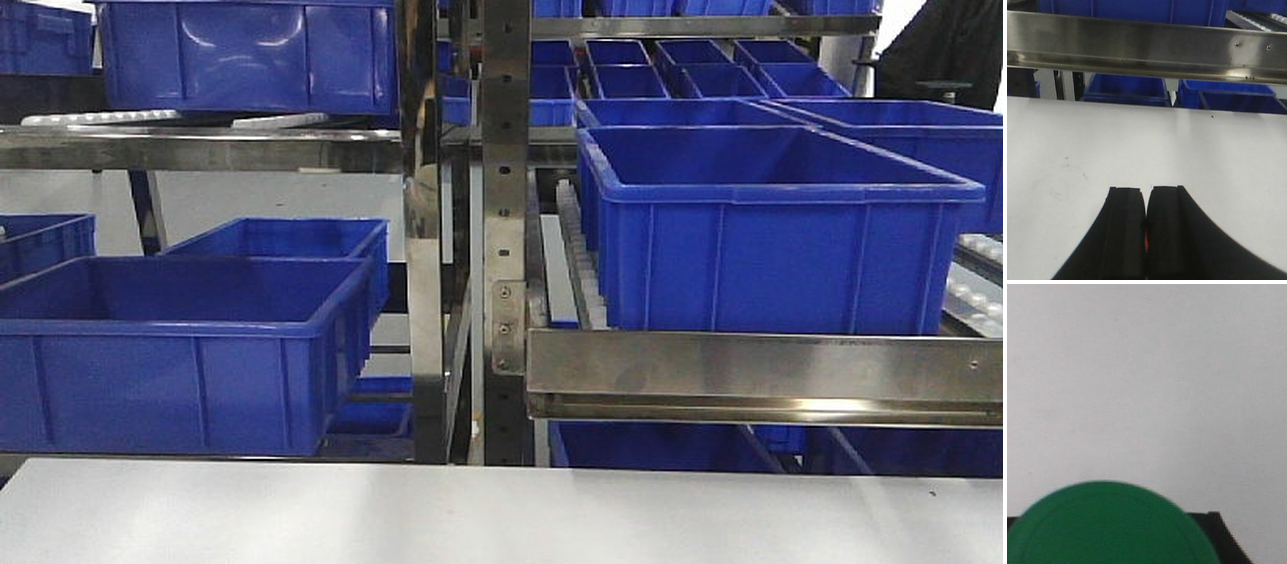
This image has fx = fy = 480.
Along the camera's viewing axis, the bare white tabletop at pixel (1113, 360) is 21 cm out.
Between the spot at pixel (1232, 384) and the spot at pixel (1199, 497), the one lying at greater depth is the spot at pixel (1232, 384).
Along the camera's viewing axis, the spot at pixel (1093, 413) is 19 cm out.
The distance from the camera to the spot at pixel (1122, 296) minus the distance to the spot at pixel (1086, 539) comes out to 15 cm.
The estimated depth of the spot at pixel (1099, 526) from the camera is 8 cm.
Relative to the camera, the spot at pixel (1093, 341) sits at a depth of 21 cm.
The real-world distance between the spot at pixel (1099, 526) and the spot at pixel (1093, 341) is approximately 14 cm.
